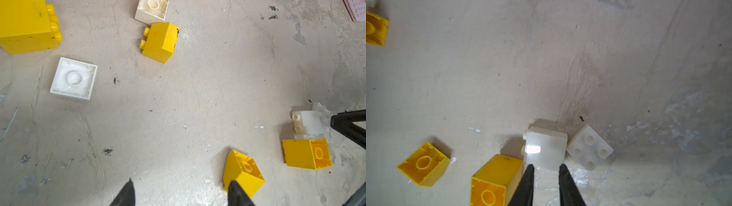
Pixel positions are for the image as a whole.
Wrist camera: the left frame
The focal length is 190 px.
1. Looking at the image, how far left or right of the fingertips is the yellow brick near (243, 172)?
6.6cm right
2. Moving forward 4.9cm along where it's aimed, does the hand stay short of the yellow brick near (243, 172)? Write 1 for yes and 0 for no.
1
